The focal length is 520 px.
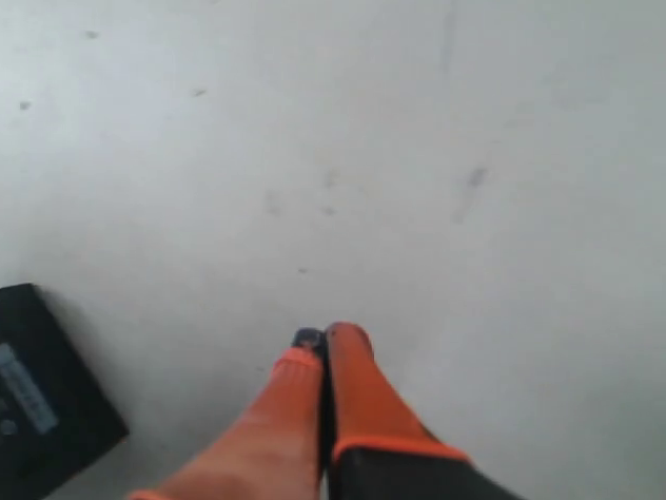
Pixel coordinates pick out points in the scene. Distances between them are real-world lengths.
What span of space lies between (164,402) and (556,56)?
21.3 centimetres

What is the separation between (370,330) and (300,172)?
0.235ft

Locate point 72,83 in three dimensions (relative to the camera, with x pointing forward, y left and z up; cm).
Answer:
(22.4, 11.3, 7.2)

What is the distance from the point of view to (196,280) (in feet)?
0.734

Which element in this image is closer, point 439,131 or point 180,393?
point 439,131

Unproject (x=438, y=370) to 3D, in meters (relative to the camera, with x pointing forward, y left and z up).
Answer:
(0.216, -0.043, -0.049)

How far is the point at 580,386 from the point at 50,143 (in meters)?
0.244

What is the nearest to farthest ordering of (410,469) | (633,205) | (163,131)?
(410,469)
(633,205)
(163,131)

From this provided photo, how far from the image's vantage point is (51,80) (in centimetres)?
22.5

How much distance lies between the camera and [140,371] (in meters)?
0.231

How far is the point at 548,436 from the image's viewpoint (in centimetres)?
21.5

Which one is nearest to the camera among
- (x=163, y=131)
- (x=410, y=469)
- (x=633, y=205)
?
(x=410, y=469)

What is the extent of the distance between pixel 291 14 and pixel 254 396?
6.28 inches

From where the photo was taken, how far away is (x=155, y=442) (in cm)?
23.3

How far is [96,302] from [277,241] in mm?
85

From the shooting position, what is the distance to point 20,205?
0.231 m

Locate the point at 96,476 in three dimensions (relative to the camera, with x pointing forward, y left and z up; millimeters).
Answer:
(237, 105, -100)

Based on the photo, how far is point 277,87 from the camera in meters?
0.211

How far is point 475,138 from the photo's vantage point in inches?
7.98

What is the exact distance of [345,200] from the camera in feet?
0.697

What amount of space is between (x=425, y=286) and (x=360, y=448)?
0.476ft

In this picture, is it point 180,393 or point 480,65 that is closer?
point 480,65

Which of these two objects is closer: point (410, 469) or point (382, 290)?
point (410, 469)
